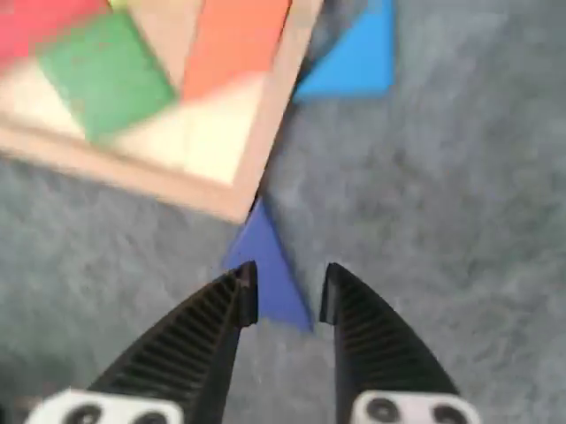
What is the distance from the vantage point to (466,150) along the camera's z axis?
0.15 meters

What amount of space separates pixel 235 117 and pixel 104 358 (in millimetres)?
124

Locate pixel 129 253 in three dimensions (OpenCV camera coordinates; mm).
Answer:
(-60, 19, 163)

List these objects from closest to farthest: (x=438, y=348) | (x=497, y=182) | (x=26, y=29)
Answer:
(x=26, y=29) < (x=497, y=182) < (x=438, y=348)

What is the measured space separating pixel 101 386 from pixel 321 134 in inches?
4.18

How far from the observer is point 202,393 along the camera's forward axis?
7.8cm

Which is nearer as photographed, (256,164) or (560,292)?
(256,164)

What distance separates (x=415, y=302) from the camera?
0.570ft

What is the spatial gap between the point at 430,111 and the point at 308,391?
5.33 inches

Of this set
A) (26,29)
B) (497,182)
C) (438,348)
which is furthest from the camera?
(438,348)

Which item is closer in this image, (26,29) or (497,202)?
(26,29)

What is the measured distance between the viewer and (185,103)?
13.9 cm

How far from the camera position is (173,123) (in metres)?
0.14

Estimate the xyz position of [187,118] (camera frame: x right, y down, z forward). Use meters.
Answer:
(-0.032, -0.031, 0.141)

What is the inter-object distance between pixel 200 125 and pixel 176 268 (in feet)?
0.20

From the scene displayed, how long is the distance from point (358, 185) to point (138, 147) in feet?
0.27

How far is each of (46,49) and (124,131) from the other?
0.03m

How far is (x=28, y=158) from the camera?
149mm

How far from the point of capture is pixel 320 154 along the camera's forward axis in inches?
5.95

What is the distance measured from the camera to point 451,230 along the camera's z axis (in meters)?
0.16

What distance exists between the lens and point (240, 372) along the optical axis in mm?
185

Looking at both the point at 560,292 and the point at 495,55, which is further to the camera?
the point at 560,292

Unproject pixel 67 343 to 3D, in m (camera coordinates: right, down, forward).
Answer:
(-0.093, 0.060, 0.178)
